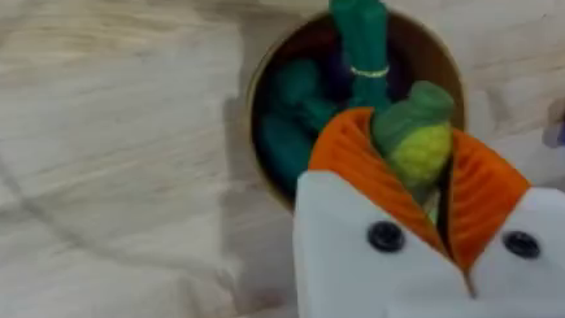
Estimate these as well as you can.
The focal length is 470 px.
Question: Estimate depth: the spot at (539, 121). In centimeters, please.
Answer: 41.9 centimeters.

Question: At what distance from the camera does the spot at (12, 74) appear? In centimeters, please.
Answer: 34.9 centimeters.

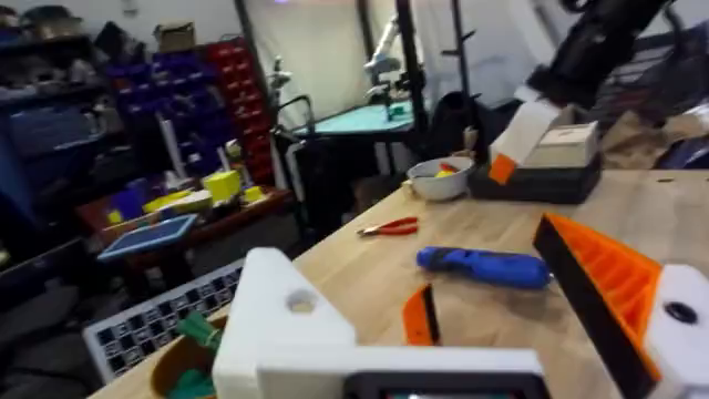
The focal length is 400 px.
Question: Estimate depth: the spot at (427, 34). In centimeters, please.
Answer: 192.1 centimeters.

Question: At what distance from the camera does the white bowl at (438, 176) appear? In centimeters, please.
Answer: 93.5 centimeters.

